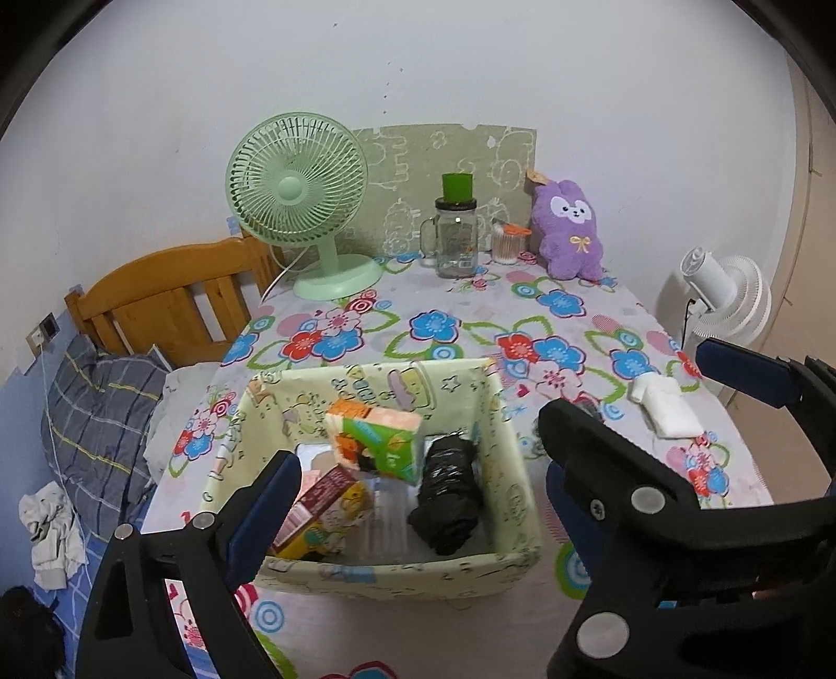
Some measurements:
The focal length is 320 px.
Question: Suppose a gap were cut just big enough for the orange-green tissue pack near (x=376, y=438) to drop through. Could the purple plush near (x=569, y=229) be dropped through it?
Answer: no

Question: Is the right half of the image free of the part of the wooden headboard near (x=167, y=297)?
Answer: yes

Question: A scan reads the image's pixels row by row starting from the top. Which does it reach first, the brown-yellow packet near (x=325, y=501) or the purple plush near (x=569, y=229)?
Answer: the purple plush

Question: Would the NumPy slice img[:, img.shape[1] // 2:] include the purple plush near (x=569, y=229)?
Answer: yes

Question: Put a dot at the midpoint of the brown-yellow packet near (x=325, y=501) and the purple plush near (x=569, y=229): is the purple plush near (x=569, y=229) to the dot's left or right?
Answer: right

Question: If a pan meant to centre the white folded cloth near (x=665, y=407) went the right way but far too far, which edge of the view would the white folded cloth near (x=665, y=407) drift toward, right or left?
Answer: left

